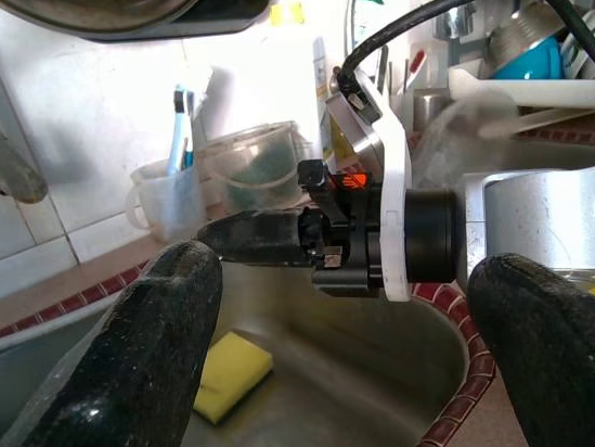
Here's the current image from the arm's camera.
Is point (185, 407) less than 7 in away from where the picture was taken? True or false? True.
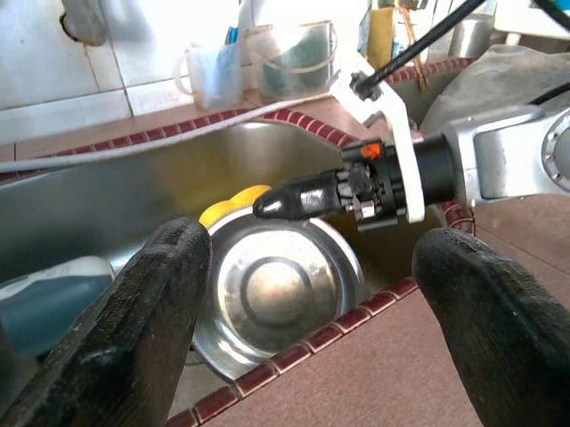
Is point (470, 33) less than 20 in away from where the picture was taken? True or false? False.
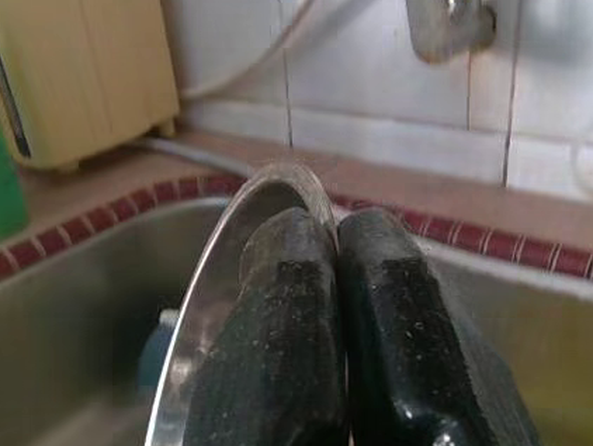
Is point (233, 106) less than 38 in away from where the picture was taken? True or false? True.
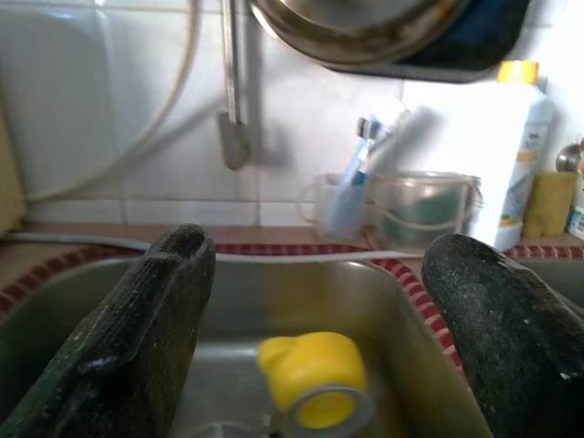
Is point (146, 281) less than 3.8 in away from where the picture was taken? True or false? True.
